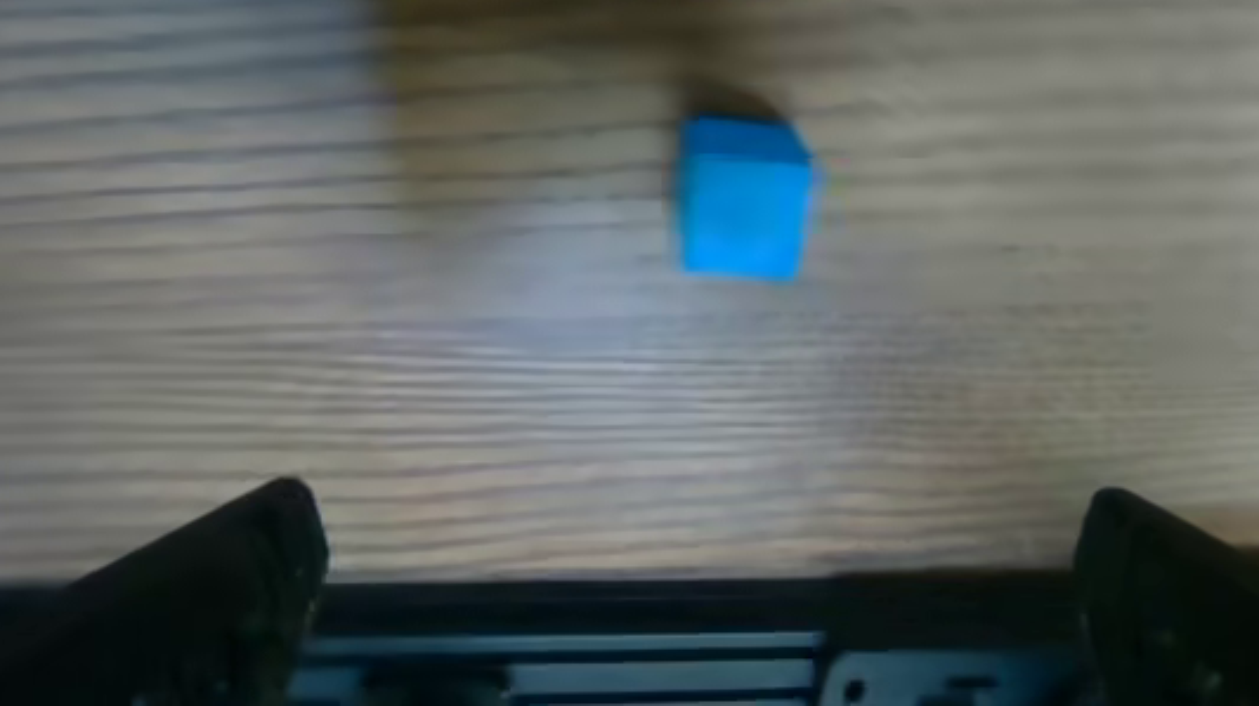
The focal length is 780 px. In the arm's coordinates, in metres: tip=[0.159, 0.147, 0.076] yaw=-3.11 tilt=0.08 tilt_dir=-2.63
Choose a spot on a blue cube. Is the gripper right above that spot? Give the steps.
Blue cube: pixel (742, 159)
Spot straight below the gripper: (675, 242)
Error right in the image ≈ 0.012 m
Error up in the image ≈ 0.029 m
Image right, in the arm's axes = (cos(yaw), sin(yaw)) = (cos(-3.11), sin(-3.11)) = (-1.000, -0.032)
Image up, in the arm's axes = (-sin(yaw), cos(yaw)) = (0.032, -1.000)
Move = error right · image right + error up · image up = 0.012 · (-1.000, -0.032) + 0.029 · (0.032, -1.000) = (-0.011, -0.029) m
New position = tip + move = (0.159, 0.147) + (-0.011, -0.029) = (0.148, 0.118) m
Length of the move = √((-0.011)² + (-0.029)²) = 0.031 m
Lined up (within 0.02 m)? 0.031 ≥ 0.02, so no
